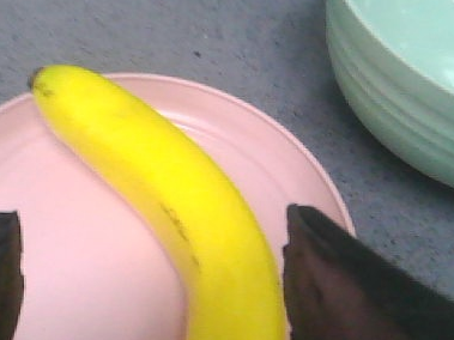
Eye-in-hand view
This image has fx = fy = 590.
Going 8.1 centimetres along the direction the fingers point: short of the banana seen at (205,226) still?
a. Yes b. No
a. Yes
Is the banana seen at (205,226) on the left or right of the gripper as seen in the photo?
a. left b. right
b. right
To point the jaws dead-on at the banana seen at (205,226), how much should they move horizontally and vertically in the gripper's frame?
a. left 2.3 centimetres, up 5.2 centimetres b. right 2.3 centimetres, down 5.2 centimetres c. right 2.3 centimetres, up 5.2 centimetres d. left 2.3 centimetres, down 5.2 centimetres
b. right 2.3 centimetres, down 5.2 centimetres
